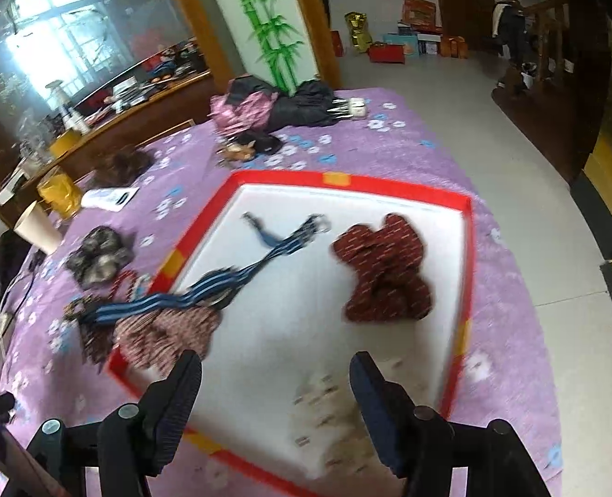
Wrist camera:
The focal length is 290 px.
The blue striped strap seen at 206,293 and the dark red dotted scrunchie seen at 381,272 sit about 15 cm from each other.
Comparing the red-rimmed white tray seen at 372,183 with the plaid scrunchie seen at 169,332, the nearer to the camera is the plaid scrunchie.
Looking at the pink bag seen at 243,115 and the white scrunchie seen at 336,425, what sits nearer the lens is the white scrunchie.
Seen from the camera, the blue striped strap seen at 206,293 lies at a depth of 23 cm.
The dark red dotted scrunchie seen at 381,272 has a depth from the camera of 20 cm.
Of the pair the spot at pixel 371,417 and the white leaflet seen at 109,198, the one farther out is the white leaflet seen at 109,198.
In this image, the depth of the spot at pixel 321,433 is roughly 16 cm.
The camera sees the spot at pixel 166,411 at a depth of 7 cm.
